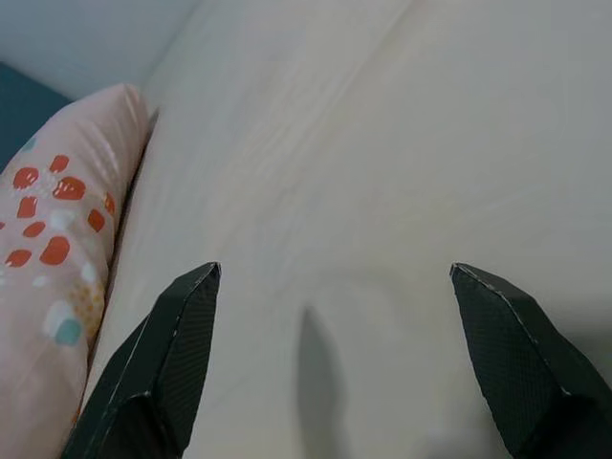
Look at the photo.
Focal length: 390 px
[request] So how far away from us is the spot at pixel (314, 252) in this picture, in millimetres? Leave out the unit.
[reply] 185
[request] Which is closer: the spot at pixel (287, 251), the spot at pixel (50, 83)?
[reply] spot at pixel (287, 251)
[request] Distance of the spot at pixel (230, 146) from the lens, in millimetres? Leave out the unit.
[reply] 339
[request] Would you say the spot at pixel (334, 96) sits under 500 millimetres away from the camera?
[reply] Yes
